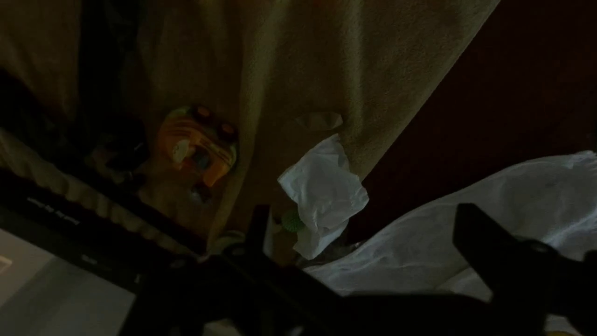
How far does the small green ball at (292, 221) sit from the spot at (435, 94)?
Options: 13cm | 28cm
28cm

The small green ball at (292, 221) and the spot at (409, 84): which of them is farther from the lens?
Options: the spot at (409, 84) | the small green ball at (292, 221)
the small green ball at (292, 221)

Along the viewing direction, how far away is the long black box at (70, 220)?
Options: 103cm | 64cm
64cm

